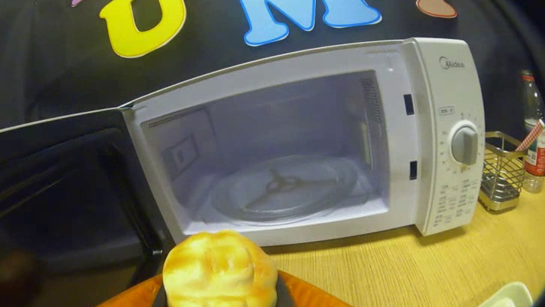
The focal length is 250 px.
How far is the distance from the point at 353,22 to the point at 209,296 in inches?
24.04

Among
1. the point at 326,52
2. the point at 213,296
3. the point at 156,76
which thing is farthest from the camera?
the point at 156,76

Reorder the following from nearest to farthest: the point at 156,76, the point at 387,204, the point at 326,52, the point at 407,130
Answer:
the point at 326,52 < the point at 407,130 < the point at 387,204 < the point at 156,76

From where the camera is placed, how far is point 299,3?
477 millimetres

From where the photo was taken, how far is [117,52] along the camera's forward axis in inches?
22.18

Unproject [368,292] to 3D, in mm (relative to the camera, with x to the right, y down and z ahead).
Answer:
(100, 143, 185)

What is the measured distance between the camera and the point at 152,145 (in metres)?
0.235

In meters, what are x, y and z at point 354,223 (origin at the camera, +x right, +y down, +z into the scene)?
(0.092, 0.083, 0.247)

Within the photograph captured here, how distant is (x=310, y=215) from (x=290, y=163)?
19.0 centimetres

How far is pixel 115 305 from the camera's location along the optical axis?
0.239 feet

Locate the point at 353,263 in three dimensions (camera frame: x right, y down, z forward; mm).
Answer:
(93, 130, 231)

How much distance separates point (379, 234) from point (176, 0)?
74.3 cm

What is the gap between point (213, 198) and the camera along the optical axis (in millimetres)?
344

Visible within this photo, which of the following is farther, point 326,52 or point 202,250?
point 326,52

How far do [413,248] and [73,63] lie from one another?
1.009 meters

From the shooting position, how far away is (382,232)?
26.5cm

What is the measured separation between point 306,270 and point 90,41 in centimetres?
89.7

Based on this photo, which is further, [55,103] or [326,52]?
[55,103]

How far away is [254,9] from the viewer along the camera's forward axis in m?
0.500

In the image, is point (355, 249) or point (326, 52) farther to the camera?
point (355, 249)

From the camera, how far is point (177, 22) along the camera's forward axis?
531 mm

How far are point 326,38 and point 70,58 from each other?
2.618ft

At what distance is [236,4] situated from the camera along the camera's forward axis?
504 mm
